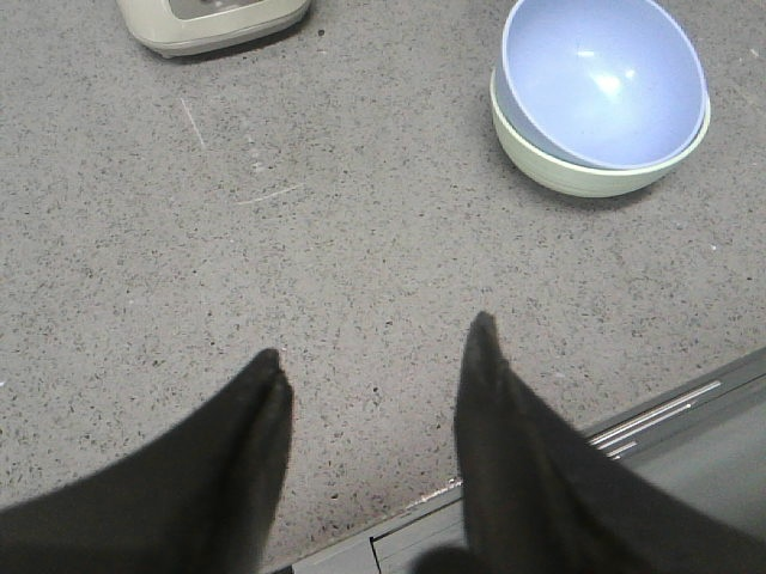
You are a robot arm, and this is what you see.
L/R of the blue bowl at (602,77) w.r.t. gripper = Right.
the blue bowl forward offset from the jaw tips along the tool axis = 33.5 cm.
up/down move to align with the blue bowl (tool frame) = Up: 4.8 cm.
